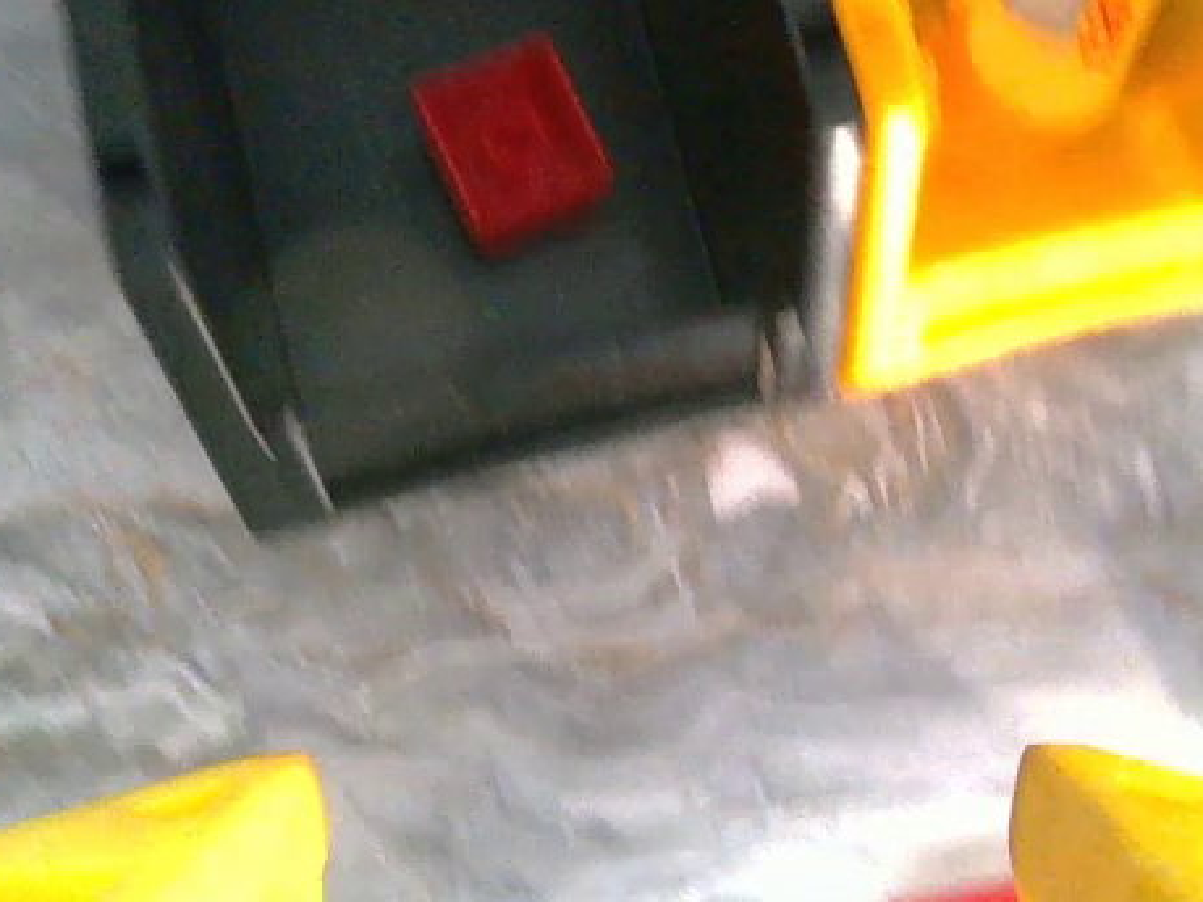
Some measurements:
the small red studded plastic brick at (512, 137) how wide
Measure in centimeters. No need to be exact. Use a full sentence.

A grasp on the small red studded plastic brick at (512, 137) requires a jaw opening of about 3 centimeters.

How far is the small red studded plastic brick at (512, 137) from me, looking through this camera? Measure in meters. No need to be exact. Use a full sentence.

From where the picture was taken, the small red studded plastic brick at (512, 137) is about 0.22 meters away.

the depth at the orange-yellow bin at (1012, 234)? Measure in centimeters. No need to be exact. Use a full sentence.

From the lens, the orange-yellow bin at (1012, 234) is about 21 centimeters away.

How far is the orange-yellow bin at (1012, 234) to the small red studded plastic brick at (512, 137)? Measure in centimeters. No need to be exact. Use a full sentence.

The Euclidean distance from the orange-yellow bin at (1012, 234) to the small red studded plastic brick at (512, 137) measures 11 centimeters.

